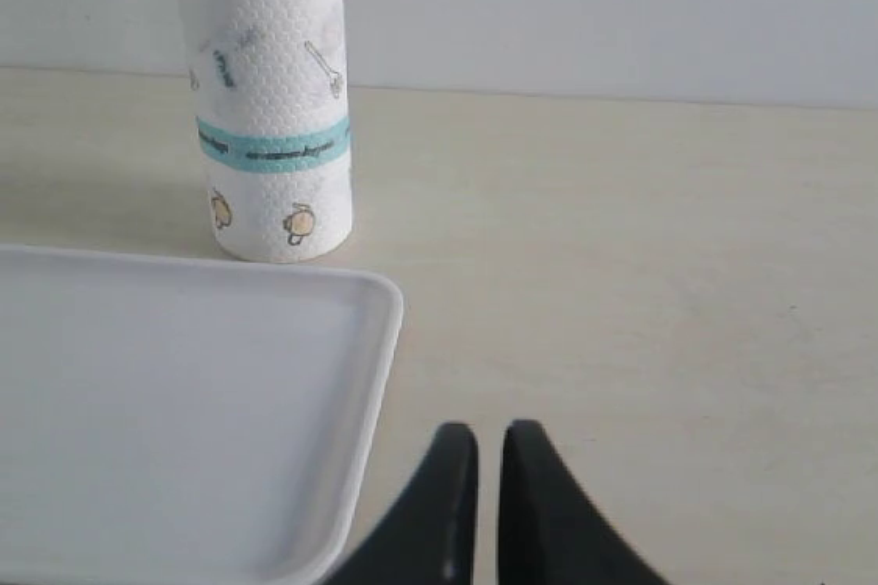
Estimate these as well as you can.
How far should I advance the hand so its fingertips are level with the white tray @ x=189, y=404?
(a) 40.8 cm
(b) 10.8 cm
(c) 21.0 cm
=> (c)
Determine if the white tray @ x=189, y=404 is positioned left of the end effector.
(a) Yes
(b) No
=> (a)
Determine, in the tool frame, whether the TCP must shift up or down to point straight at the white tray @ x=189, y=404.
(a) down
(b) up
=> (a)
